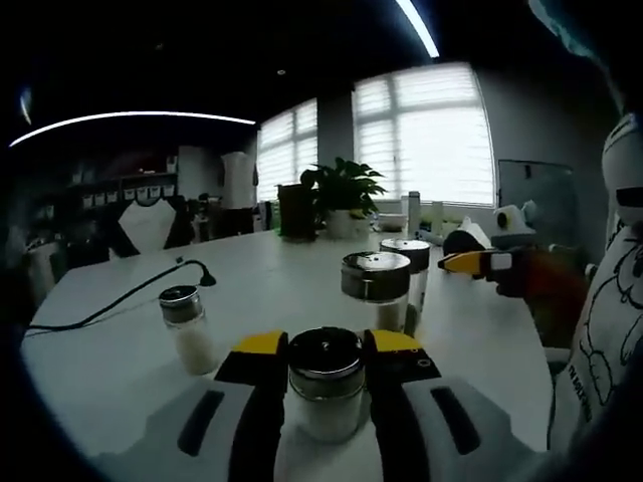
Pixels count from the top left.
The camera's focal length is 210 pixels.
Q1. How far away does the seasoning bottle located at (x=327, y=387) sit from the point where this was shot? Measure in m. Answer in JSON.
A1. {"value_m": 0.09}

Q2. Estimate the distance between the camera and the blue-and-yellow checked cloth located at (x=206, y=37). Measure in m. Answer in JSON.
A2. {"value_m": null}

Q3. Pixel (x=469, y=198) closer than pixel (x=272, y=124)? Answer in JSON.
A3. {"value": true}

Q4. Any idea how far pixel (x=449, y=134) is from pixel (x=324, y=259)? Measure in m. Answer in JSON.
A4. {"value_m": 2.25}

Q5. in the picture how much farther away the white table located at (x=271, y=286) is than pixel (x=325, y=372)
Measure in m. Answer in JSON.
A5. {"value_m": 0.33}

